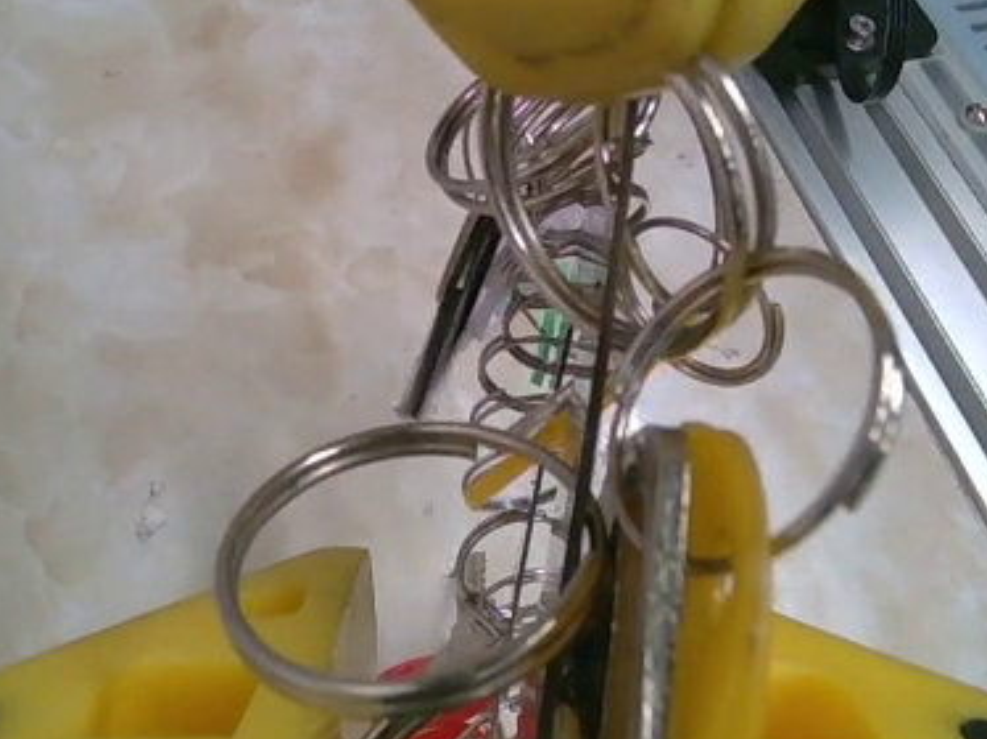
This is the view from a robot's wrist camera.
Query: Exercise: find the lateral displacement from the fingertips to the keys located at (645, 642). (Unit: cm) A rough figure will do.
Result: 1 cm right
